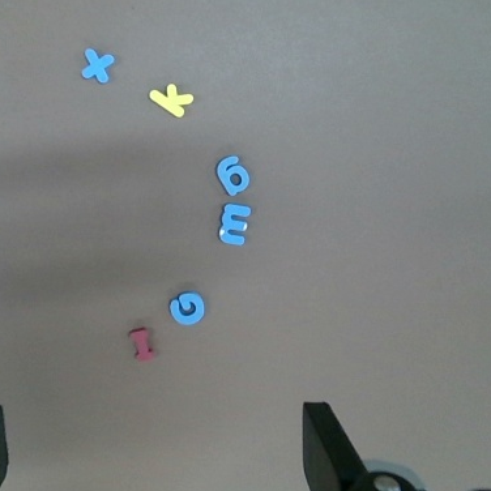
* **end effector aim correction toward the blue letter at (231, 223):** Right 5.4 cm; up 3.0 cm.
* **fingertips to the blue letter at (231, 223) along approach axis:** 30.1 cm.
